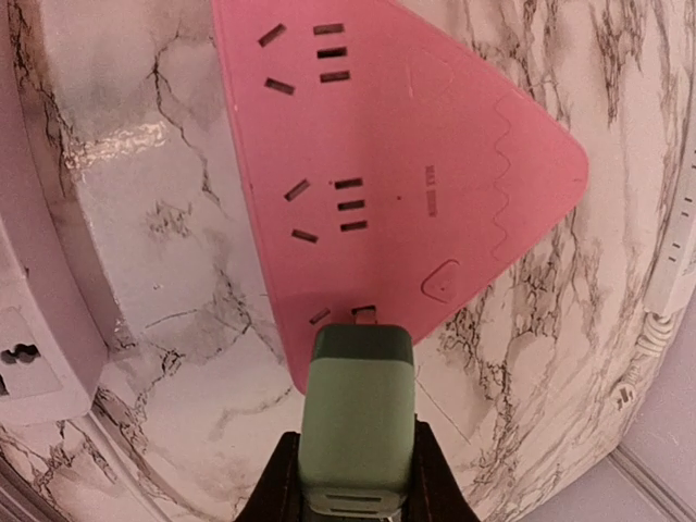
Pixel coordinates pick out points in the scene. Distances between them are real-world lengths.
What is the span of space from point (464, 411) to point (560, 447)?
0.241 metres

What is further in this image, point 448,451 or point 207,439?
point 448,451

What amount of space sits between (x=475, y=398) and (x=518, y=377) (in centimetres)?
3.8

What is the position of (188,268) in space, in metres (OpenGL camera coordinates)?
(-0.055, -0.003, -0.130)

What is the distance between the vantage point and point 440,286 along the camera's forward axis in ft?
0.393

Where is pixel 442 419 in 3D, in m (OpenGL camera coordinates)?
(0.066, -0.103, -0.221)

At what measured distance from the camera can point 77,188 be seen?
0.343ft

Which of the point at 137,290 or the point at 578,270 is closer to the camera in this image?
the point at 137,290

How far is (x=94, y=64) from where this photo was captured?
9.1 centimetres

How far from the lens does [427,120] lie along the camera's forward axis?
0.314 feet

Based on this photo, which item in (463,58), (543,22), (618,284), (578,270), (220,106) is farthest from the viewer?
(618,284)

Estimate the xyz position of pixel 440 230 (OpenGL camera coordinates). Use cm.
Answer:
(3.1, 0.9, -11.1)

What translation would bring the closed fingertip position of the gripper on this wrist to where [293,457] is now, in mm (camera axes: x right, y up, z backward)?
(-12, 6, 15)

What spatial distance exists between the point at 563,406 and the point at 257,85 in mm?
361

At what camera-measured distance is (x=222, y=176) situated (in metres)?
0.122

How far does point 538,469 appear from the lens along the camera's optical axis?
34.9cm

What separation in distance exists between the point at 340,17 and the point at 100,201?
0.096 metres

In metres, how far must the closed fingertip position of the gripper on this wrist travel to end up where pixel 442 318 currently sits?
0.057

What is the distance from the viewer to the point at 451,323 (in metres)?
0.187

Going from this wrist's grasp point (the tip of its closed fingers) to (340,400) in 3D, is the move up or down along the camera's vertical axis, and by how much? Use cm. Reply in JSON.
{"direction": "up", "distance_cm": 1.9}

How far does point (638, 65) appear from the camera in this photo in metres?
0.167

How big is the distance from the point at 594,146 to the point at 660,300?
0.196 metres

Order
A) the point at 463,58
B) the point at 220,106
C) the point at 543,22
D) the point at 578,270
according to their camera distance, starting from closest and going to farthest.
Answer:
the point at 463,58 → the point at 220,106 → the point at 543,22 → the point at 578,270

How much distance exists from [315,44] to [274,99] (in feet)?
0.058

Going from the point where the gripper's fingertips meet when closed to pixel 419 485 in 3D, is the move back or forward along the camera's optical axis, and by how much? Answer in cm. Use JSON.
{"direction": "back", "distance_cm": 2.5}

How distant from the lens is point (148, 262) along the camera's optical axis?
0.124 metres

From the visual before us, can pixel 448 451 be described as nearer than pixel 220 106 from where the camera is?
No
